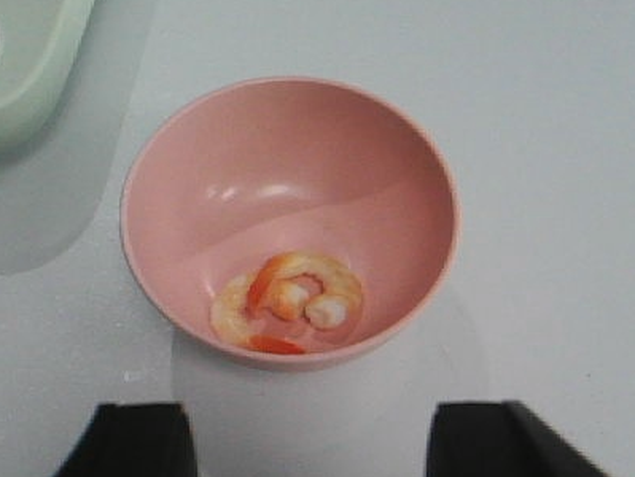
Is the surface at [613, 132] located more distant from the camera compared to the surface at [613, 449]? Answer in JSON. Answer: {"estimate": true}
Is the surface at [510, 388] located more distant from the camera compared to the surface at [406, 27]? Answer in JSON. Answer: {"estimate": false}
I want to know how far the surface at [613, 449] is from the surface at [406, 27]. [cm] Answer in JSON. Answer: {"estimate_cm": 24.8}
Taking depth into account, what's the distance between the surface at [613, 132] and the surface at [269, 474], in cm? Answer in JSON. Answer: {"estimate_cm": 24.7}
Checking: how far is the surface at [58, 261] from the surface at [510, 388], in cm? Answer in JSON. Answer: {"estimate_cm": 21.0}
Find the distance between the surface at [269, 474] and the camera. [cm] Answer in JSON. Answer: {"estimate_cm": 31.3}
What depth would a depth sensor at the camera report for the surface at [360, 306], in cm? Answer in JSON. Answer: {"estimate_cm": 33.2}
